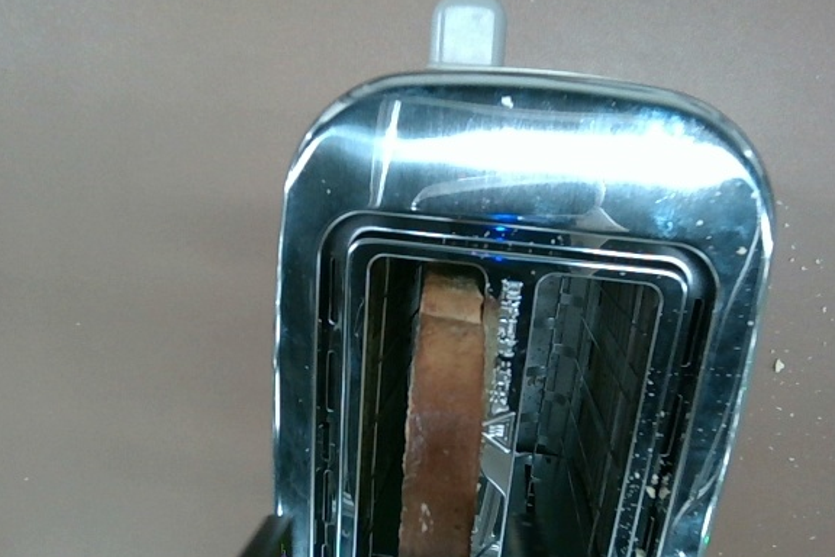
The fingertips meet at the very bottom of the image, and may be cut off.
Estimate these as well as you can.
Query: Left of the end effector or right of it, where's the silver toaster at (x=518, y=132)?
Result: right
